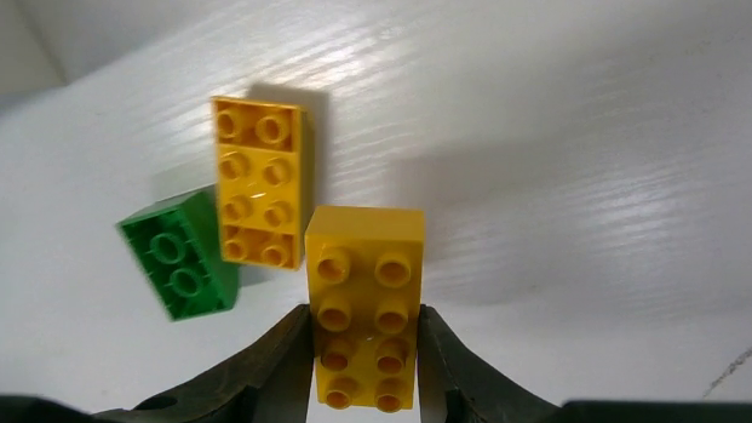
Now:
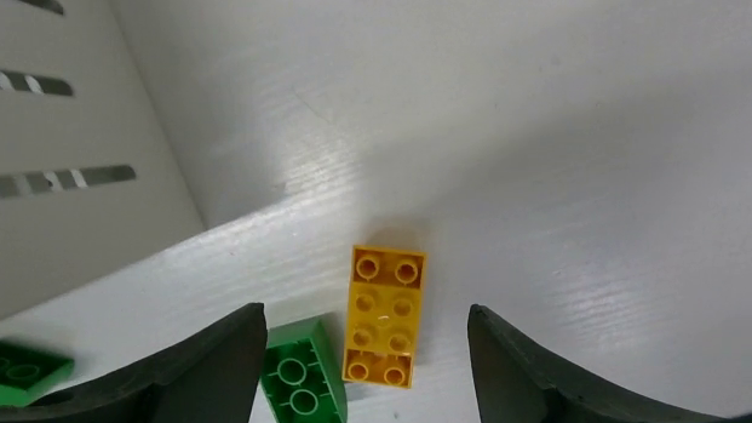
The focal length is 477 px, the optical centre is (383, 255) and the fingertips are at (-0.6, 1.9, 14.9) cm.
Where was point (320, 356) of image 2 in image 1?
[196, 232]
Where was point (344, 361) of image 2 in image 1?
[221, 238]
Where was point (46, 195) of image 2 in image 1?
out of view
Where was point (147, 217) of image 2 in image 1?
out of view
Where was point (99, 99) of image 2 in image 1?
out of view
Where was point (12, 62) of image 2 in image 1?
out of view
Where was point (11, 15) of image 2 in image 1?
out of view
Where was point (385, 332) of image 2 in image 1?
[259, 205]
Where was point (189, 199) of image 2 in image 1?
[35, 37]
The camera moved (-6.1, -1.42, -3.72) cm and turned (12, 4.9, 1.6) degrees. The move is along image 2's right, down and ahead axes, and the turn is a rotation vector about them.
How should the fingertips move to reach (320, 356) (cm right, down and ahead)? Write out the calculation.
Same point in image 1: (196, 232)
Lens distortion: small
Without the rotation = (196, 232) rotated by (-12, -4.9, -1.6) degrees = (145, 340)
Shift in x = 145 − 320 = -175 px
Pixels from centre = 145 − 383 = -238 px
Depth = (focal length × move right − pixels from centre × move ahead) ÷ shift = (477 × (-6.1) − (-238) × (-3.72)) ÷ (-175) = (-2909.7 − 885.36) ÷ (-175) = -3795.06 ÷ (-175) = 21.7 cm
Right of the camera = (x − centre x) × depth ÷ focal length = (320 − 383) × 21.7 ÷ 477 = -2.9 cm
Down from the camera = (y − centre y) × depth ÷ focal length = (356 − 255) × 21.7 ÷ 477 = 4.6 cm
From the fingertips = (right, down, depth) − fingertips = (-2.9, 4.6, 21.7) − (-0.6, 1.9, 14.9) = (-2.3, 2.7, 6.8) cm
If I closed now, would that point be between the fingertips? no
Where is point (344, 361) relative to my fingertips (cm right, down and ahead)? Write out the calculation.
Same point in image 1: (221, 238)
Lens distortion: small
Without the rotation = (221, 238) rotated by (-12, -4.9, -1.6) degrees = (172, 345)
Shift in x = 172 − 344 = -172 px
Pixels from centre = 172 − 383 = -211 px
Depth = (focal length × move right − pixels from centre × move ahead) ÷ shift = (477 × (-6.1) − (-211) × (-3.72)) ÷ (-172) = (-2909.7 − 784.92) ÷ (-172) = -3694.62 ÷ (-172) = 21.5 cm
Right of the camera = (x − centre x) × depth ÷ focal length = (344 − 383) × 21.5 ÷ 477 = -1.8 cm
Down from the camera = (y − centre y) × depth ÷ focal length = (361 − 255) × 21.5 ÷ 477 = 4.8 cm
From the fingertips = (right, down, depth) − fingertips = (-1.8, 4.8, 21.5) − (-0.6, 1.9, 14.9) = (-1.2, 2.9, 6.6) cm
If I closed now, would that point be between the fingertips? no
